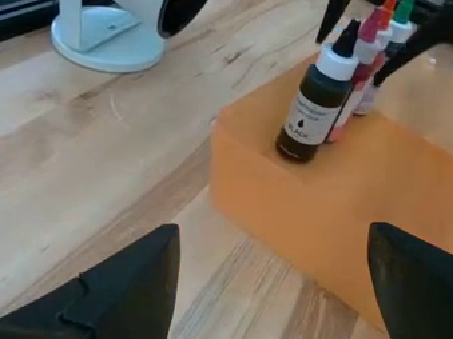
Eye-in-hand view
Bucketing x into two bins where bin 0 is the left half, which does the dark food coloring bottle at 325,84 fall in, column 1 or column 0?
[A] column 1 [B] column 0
[A]
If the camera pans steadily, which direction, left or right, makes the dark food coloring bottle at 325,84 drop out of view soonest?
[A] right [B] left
[B]
